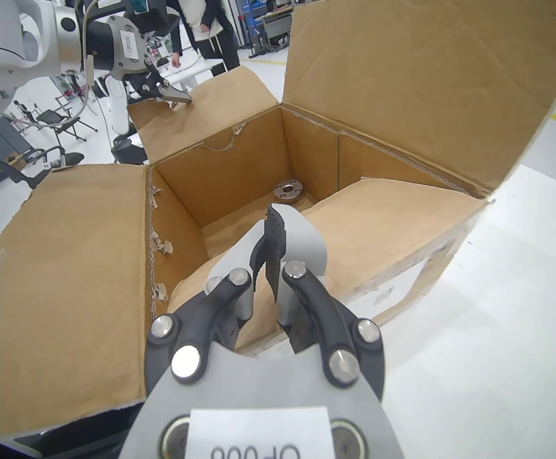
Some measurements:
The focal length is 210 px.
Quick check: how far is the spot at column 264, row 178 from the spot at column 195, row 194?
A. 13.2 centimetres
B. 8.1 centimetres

A

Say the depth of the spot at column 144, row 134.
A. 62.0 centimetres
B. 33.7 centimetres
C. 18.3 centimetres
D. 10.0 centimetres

B

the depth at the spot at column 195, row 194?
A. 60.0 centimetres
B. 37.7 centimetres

B

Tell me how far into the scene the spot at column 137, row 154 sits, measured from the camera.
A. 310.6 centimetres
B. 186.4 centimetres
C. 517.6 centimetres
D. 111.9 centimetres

B

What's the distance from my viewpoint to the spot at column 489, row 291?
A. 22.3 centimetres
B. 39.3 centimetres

A

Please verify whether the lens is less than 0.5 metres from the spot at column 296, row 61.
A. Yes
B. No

A

